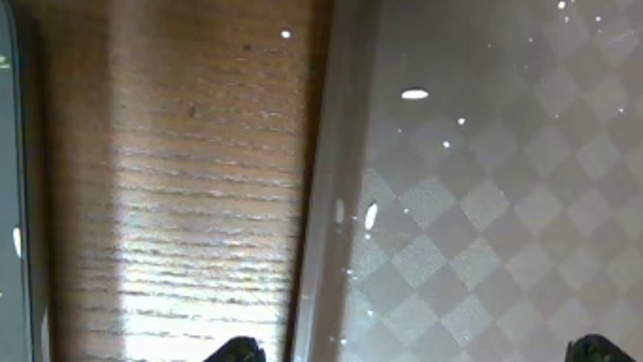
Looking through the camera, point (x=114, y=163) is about 16.1 cm away.
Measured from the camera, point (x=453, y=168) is 17.1 cm away.
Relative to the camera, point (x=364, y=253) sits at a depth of 17.2 cm.
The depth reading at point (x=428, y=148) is 16.9 cm.
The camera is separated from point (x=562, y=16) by 16.8 cm.
